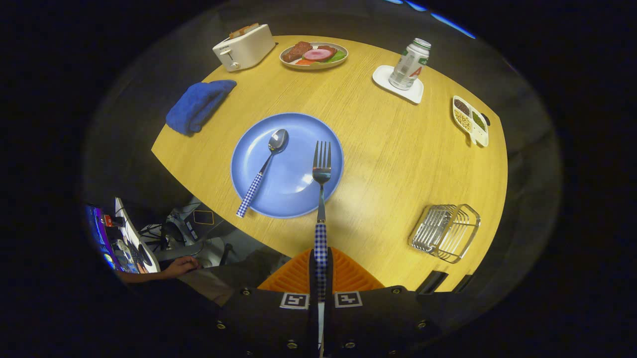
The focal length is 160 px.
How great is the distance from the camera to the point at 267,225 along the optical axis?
27.5cm

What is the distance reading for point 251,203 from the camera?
0.837ft

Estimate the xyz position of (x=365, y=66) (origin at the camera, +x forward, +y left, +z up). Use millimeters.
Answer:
(329, -120, 387)

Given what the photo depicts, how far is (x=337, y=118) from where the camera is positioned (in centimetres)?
30.2

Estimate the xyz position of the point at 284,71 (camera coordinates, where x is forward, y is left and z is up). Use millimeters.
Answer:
(330, 103, 355)

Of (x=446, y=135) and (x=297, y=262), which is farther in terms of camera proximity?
(x=446, y=135)

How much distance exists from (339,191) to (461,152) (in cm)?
33.2

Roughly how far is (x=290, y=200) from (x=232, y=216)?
12.8 centimetres

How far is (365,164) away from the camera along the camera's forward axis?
287 mm

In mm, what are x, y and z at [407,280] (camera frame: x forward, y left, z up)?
(251, -178, -229)

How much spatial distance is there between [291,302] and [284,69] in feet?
1.718

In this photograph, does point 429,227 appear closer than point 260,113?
Yes

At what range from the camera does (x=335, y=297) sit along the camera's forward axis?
0.214 ft

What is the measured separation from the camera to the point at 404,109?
0.305m

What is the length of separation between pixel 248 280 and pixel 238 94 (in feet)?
1.928

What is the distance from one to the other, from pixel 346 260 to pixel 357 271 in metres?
0.019

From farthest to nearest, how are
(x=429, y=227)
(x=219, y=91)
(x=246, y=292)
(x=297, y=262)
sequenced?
(x=219, y=91)
(x=429, y=227)
(x=297, y=262)
(x=246, y=292)

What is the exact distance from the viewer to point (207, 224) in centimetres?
64.9

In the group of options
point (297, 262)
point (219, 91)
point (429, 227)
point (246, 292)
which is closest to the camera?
point (246, 292)

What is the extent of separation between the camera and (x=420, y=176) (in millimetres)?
283

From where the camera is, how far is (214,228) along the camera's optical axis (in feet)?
2.190

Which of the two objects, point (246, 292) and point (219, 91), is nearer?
point (246, 292)

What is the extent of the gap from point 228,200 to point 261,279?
1.094 feet
